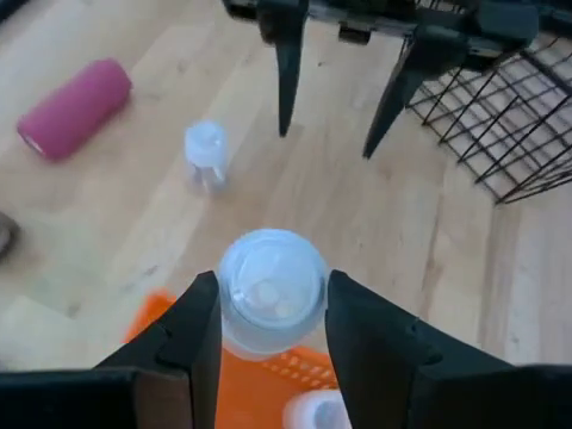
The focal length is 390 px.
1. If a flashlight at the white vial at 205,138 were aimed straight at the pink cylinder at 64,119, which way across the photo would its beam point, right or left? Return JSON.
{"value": "left"}
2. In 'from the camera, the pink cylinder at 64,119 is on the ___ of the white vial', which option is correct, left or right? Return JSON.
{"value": "left"}
